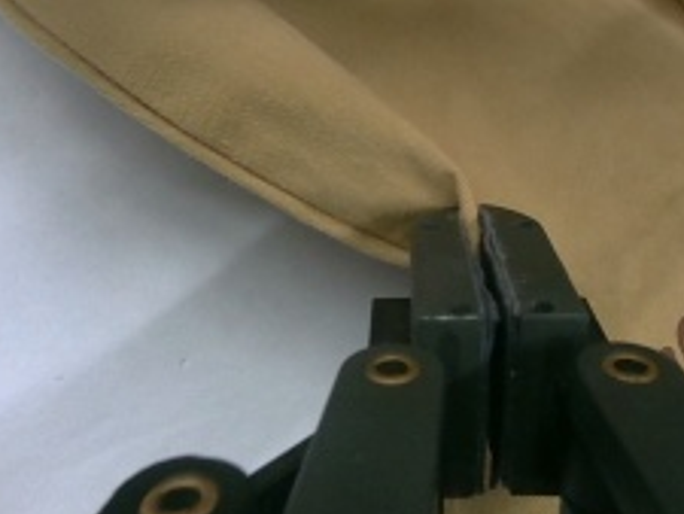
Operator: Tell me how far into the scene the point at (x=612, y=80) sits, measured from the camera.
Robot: 6.3 in
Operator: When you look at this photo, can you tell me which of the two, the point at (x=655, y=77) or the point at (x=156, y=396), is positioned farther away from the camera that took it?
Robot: The point at (x=655, y=77)
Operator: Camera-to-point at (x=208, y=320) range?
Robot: 5.2 in
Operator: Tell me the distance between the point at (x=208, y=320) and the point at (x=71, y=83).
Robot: 2.3 in
